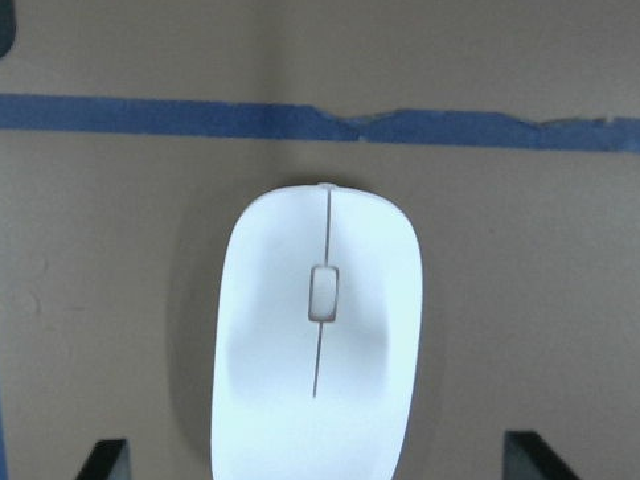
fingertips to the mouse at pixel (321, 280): 44 millimeters
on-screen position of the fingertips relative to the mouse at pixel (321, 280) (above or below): below
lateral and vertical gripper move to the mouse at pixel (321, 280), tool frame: right: 3 millimeters, up: 42 millimeters
